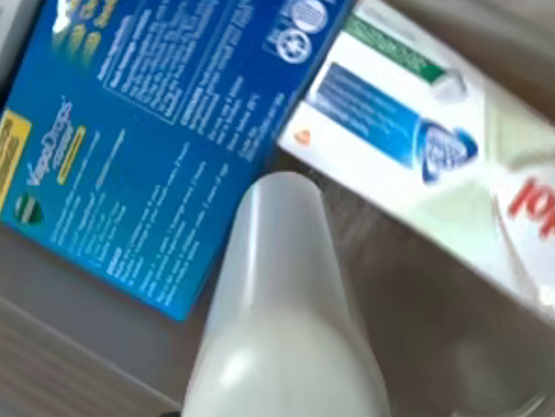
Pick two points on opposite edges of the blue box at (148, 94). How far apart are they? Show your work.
Actual size ≈ 7.8 cm
Edge pixels: (31, 32), (266, 156)
Size in pixels = √((266 − 31)² + (156 − 32)²) = 266 px
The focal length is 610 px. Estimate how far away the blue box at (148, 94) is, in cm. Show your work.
Depth = focal length × actual size ÷ size in pixels = 610 × 7.8 ÷ 266 = 17.9 cm
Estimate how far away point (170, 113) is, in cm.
17.5
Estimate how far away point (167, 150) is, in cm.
17.8
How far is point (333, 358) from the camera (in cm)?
8.0
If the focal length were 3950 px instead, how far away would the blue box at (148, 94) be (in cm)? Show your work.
Depth = focal length × actual size ÷ size in pixels = 3950 × 7.8 ÷ 266 = 115.8 cm
